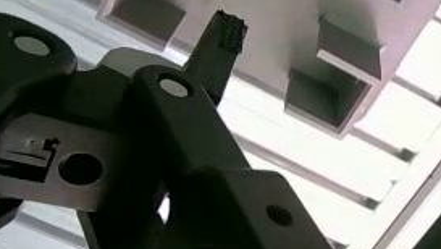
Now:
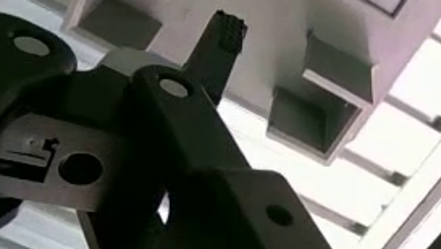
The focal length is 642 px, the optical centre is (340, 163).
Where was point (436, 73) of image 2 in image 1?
[440, 53]
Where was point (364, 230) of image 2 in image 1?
[375, 205]
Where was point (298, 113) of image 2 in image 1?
[312, 92]
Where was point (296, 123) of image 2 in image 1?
[311, 101]
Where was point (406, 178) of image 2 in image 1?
[413, 154]
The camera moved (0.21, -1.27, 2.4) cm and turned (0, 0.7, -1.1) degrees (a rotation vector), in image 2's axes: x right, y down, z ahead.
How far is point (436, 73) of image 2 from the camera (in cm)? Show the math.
In image 1: (440, 53)
Lens distortion: small
Corrected for the turn = (440, 53) rotated by (0, -0.7, 1.1) degrees = (434, 55)
Disparity in y = 55 − 73 = -18 px
Pixels from centre = 55 − 163 = -108 px
Depth = (focal length × move down − pixels from centre × move ahead) ÷ disparity = (642 × (-1.27) − (-108) × 2.4) ÷ (-18) = (-815.34 − (-259.2)) ÷ (-18) = -556.14 ÷ (-18) = 30.9 cm
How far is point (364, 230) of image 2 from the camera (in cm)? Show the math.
In image 1: (375, 205)
Lens distortion: small
Corrected for the turn = (375, 205) rotated by (0, -0.7, 1.1) degrees = (366, 206)
Disparity in y = 206 − 230 = -24 px
Pixels from centre = 206 − 163 = 43 px
Depth = (focal length × move down − pixels from centre × move ahead) ÷ disparity = (642 × (-1.27) − 43 × 2.4) ÷ (-24) = (-815.34 − 103.2) ÷ (-24) = -918.54 ÷ (-24) = 38.3 cm
